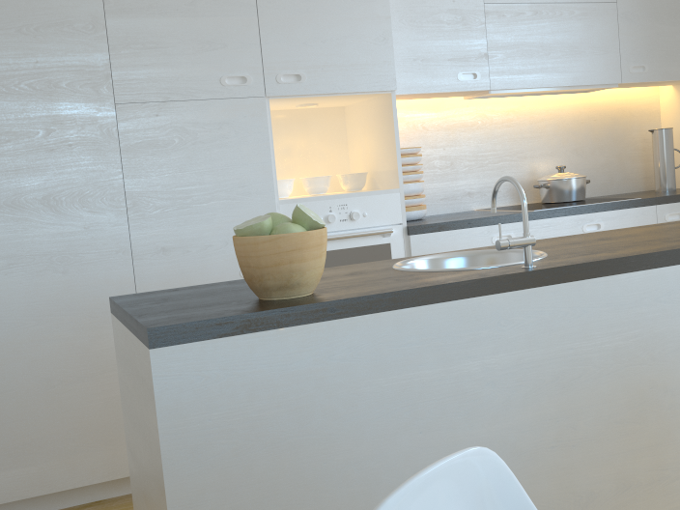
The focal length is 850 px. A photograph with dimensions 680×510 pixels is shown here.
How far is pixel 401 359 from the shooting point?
180cm

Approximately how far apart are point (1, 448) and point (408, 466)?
2.00 metres

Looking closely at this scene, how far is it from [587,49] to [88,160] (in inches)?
101

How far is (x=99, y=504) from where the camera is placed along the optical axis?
341 centimetres

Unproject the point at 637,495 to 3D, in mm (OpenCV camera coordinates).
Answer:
(721, 585, 2056)

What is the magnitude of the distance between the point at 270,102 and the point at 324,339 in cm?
217

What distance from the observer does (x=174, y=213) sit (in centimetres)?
341

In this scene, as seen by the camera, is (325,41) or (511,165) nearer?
(325,41)

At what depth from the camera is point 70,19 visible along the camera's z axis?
3.23 metres

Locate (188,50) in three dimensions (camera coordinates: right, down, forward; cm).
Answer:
(-60, -81, 340)

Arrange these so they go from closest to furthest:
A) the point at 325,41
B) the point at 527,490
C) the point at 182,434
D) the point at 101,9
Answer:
1. the point at 182,434
2. the point at 527,490
3. the point at 101,9
4. the point at 325,41

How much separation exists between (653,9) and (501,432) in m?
3.34

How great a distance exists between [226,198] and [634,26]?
7.94ft

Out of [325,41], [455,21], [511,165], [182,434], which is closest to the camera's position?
[182,434]

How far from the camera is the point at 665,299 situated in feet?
6.75

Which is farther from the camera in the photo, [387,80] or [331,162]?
[331,162]

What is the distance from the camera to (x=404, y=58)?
3.95 m

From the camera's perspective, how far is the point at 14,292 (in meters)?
3.21

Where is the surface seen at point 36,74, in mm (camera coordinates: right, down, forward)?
(-1122, -666, 3197)

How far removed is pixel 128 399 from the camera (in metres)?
2.02

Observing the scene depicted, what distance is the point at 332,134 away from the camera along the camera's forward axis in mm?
4251

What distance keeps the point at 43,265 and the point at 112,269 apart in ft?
0.81
